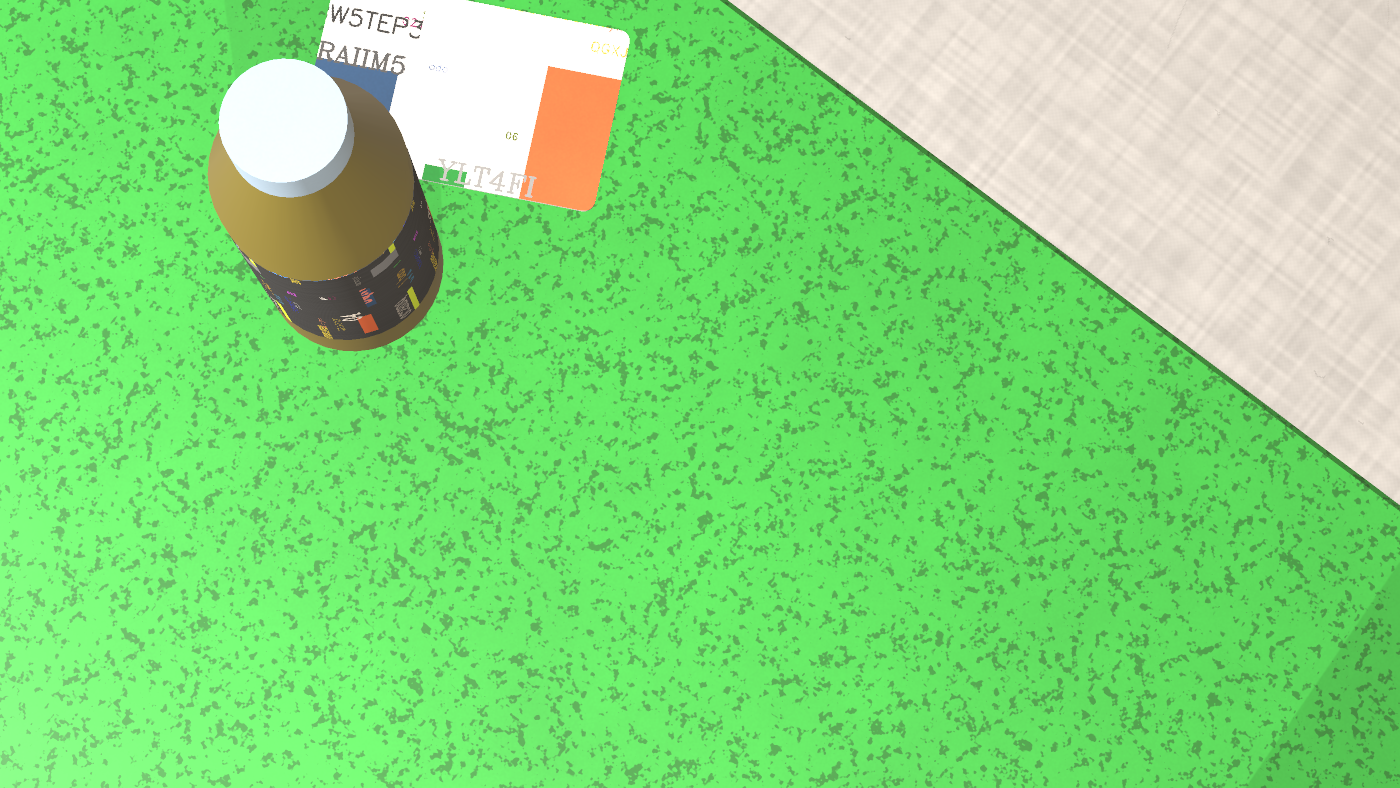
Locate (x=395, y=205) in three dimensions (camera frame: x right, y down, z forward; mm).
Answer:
(-75, -46, 710)

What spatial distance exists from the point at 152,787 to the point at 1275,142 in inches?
34.75

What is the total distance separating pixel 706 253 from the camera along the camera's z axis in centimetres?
80.8

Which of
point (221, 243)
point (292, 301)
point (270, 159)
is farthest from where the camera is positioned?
point (221, 243)

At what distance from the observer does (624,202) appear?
811 millimetres

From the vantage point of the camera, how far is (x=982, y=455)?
79.7cm

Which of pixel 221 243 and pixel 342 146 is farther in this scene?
pixel 221 243

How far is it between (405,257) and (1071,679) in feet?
0.700

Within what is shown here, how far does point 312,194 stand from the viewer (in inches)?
27.00

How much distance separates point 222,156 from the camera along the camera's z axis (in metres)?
0.700

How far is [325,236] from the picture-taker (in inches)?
27.54

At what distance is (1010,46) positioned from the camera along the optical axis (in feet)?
4.965

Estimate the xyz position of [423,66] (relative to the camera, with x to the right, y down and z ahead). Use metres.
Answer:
(-0.078, -0.093, 0.818)

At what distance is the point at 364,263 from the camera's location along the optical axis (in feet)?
2.361

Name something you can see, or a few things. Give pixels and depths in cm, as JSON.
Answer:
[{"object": "card", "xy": [486, 91], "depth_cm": 81.7}]

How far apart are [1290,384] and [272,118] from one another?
90.2 centimetres

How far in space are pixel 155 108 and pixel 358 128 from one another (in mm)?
145

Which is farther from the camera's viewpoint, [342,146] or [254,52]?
[254,52]
